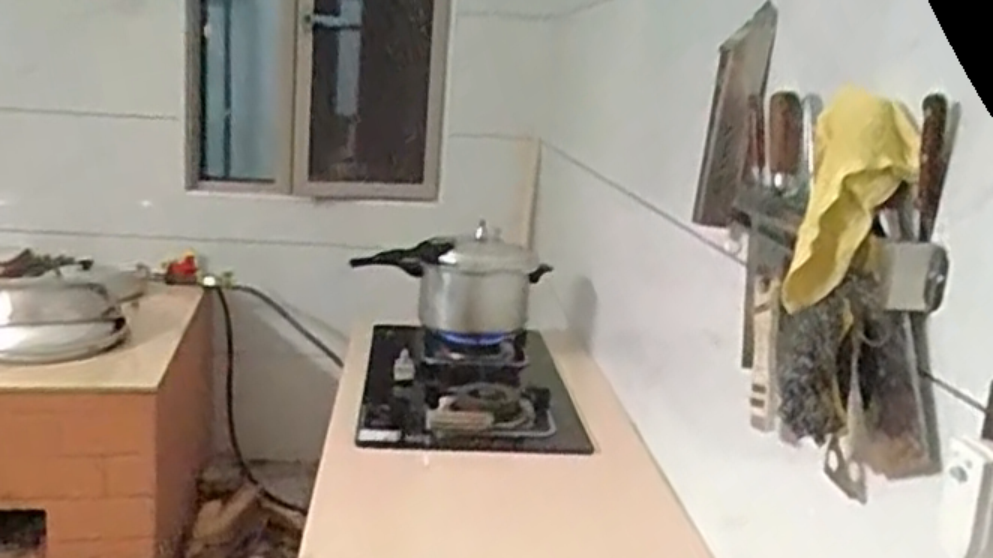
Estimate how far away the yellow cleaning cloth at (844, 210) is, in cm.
82.8
